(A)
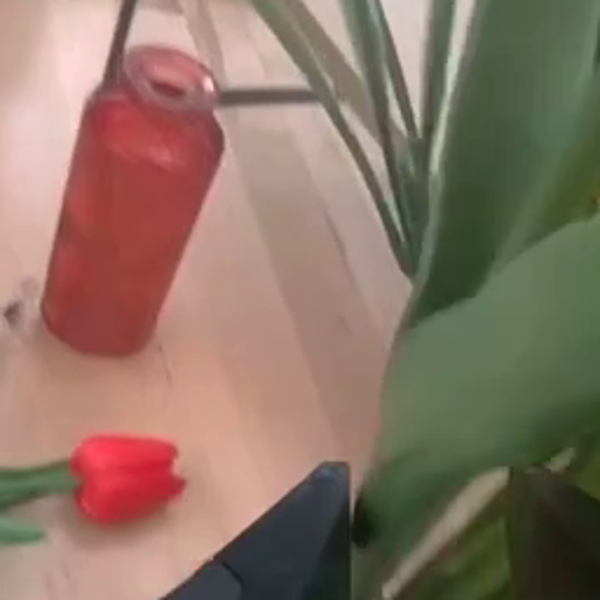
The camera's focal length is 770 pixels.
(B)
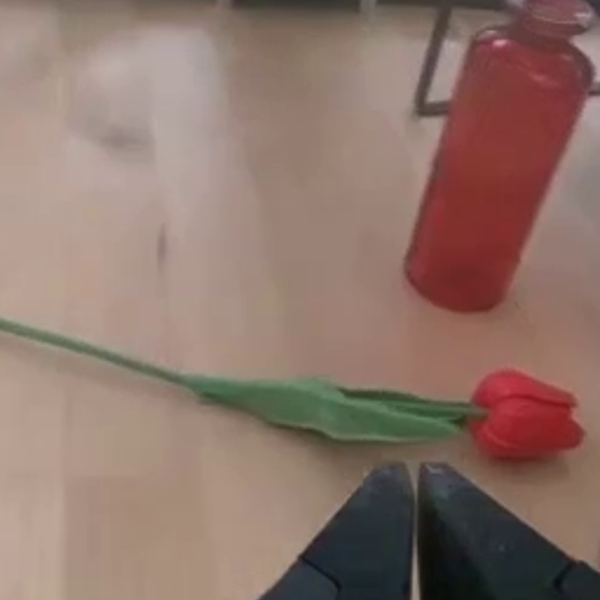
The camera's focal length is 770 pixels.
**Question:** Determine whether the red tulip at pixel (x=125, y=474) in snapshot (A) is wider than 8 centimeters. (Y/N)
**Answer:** N.

